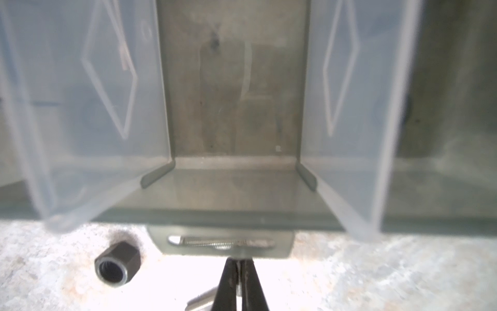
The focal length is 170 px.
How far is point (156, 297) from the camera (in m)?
0.120
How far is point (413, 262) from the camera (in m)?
0.097
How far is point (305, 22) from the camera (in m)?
0.072
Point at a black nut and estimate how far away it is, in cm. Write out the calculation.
Pixel: (118, 262)
Opposite edges: (106, 249), (131, 279)
Span in pixels = sqrt((131 - 106)**2 + (279 - 249)**2) = 39 px
Actual span ~ 2.2 cm
Distance from the camera = focal length * actual span / span in pixels = 170 * 2.2 / 39 = 9.6 cm
